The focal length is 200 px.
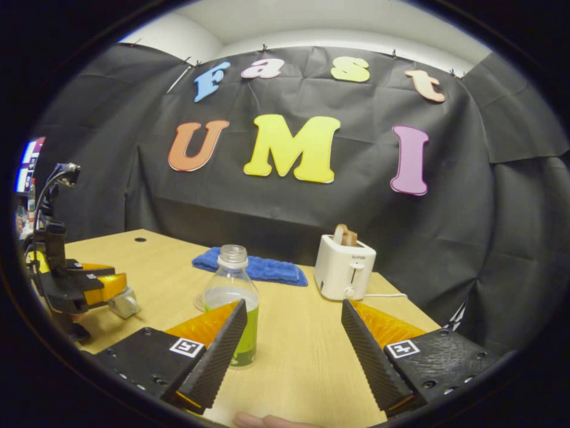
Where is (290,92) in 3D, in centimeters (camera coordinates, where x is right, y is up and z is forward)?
(1.1, 65.6, 73.5)

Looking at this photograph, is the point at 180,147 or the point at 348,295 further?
the point at 180,147

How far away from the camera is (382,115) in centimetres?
62.4

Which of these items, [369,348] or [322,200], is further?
[322,200]

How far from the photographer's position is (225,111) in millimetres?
812

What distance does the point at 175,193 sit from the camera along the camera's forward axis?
32.99 inches

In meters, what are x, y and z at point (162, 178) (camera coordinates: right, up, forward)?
(-0.664, 0.223, 0.864)

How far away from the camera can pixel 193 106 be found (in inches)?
34.13

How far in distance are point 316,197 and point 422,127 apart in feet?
1.911

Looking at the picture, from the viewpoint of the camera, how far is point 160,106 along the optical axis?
92.9cm

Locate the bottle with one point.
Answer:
(233,297)

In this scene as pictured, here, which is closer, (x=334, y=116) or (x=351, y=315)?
(x=351, y=315)

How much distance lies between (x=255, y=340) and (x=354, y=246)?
36.2 centimetres

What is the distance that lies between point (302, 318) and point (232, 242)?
50.7 cm

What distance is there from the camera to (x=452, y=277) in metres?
0.528

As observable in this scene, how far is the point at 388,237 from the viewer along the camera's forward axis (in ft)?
2.058

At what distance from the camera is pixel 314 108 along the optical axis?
0.705m

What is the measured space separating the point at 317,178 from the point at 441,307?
2.845ft
